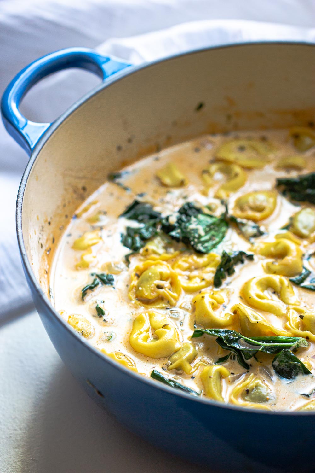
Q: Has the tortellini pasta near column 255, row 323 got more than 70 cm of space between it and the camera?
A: Nope
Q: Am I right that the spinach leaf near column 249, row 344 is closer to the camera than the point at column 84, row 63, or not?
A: Yep
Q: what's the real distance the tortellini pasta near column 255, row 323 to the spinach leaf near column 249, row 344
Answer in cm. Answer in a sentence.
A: The spinach leaf near column 249, row 344 lies at a distance from the tortellini pasta near column 255, row 323 of about 1.3 cm.
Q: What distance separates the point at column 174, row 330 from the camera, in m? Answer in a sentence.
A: The depth of the point at column 174, row 330 is 0.435 m.
